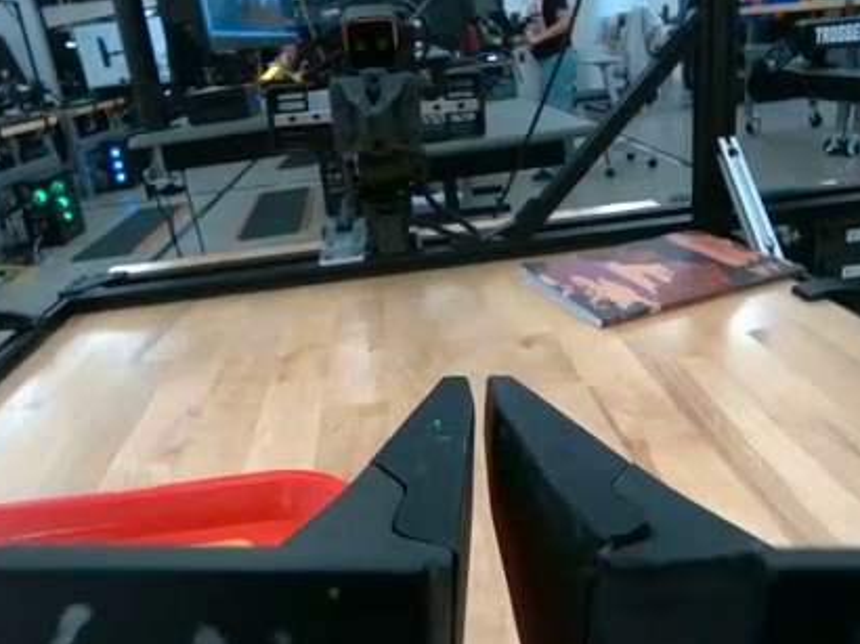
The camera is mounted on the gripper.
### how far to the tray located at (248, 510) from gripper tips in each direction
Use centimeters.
Left 10.5 cm / down 18.9 cm / forward 22.5 cm

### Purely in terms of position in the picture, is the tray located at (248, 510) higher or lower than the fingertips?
Lower

